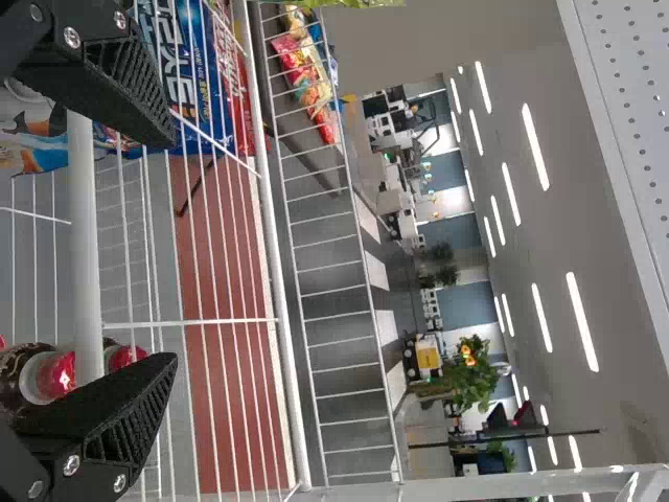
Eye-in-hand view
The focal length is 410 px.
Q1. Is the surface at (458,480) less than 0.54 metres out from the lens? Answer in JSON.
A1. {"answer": true}

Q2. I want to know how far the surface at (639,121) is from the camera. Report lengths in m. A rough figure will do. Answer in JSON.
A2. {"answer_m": 0.37}

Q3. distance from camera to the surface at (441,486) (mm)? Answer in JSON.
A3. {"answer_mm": 384}

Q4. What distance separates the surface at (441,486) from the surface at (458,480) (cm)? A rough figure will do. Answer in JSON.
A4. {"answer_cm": 2}

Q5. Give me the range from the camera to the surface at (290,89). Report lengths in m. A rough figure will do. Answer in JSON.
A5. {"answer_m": 1.25}

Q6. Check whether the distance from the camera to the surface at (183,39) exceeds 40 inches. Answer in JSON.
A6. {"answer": false}

